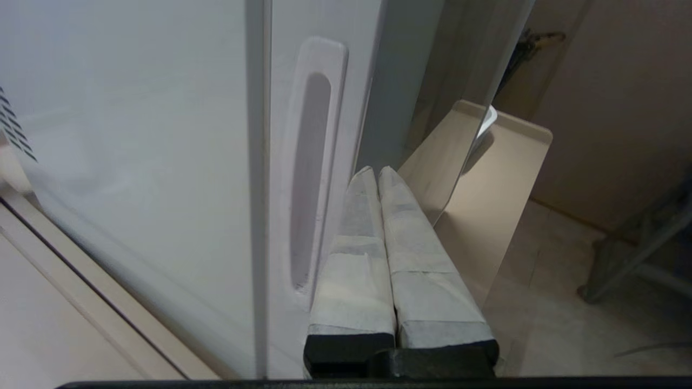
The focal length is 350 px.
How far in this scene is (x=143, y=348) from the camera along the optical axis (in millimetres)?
328

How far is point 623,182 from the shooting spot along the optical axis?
5.792 ft

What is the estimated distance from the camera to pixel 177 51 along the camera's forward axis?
0.467 ft

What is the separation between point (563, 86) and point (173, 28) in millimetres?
1976

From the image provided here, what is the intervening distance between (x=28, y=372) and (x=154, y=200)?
24.5 cm

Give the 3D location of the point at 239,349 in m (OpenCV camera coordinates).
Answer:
(-0.083, 0.120, 0.275)

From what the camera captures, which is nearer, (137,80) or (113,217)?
(137,80)

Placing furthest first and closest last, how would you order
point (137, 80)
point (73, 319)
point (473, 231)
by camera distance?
point (473, 231), point (73, 319), point (137, 80)

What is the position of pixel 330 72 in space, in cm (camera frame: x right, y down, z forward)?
(-0.5, -4.2, 11.9)

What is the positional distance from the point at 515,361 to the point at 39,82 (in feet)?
5.272

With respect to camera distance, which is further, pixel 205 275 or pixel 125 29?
pixel 205 275

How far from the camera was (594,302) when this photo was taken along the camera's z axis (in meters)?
1.677

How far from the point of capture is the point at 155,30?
0.470ft

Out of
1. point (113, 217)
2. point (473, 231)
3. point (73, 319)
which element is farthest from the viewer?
point (473, 231)

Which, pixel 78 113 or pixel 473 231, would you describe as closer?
pixel 78 113

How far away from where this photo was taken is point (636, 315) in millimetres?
1676

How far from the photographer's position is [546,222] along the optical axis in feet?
6.607

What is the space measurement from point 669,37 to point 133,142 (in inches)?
77.96

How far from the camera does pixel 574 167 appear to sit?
6.088 ft

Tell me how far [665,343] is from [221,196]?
2.174 metres

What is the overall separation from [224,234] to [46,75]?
14.9 cm

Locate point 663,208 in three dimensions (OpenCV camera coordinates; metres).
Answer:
(1.435, 0.058, 1.601)

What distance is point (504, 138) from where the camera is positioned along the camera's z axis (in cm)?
85.5
